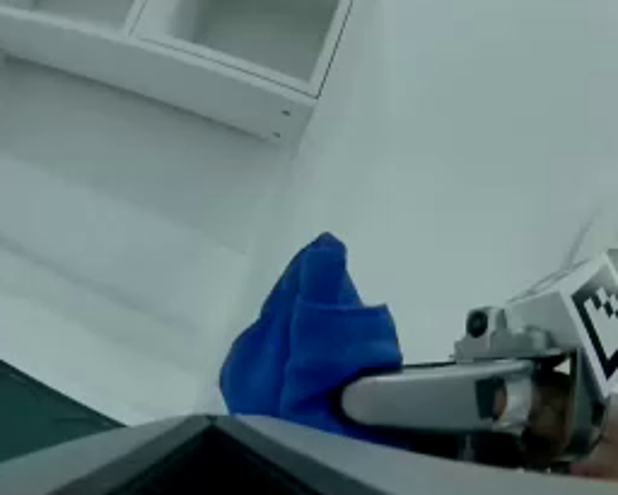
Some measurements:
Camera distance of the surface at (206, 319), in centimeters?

70.6 cm

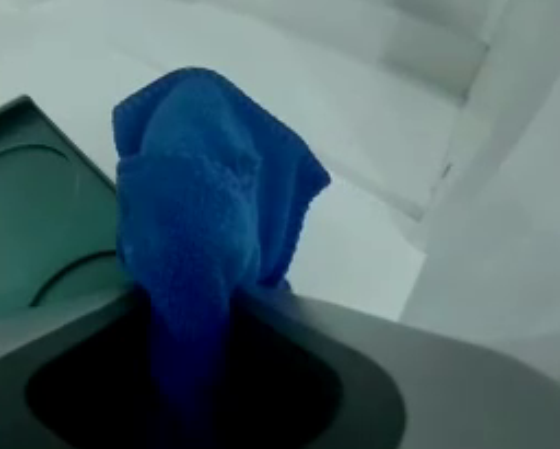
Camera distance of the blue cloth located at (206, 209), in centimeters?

9.4 cm

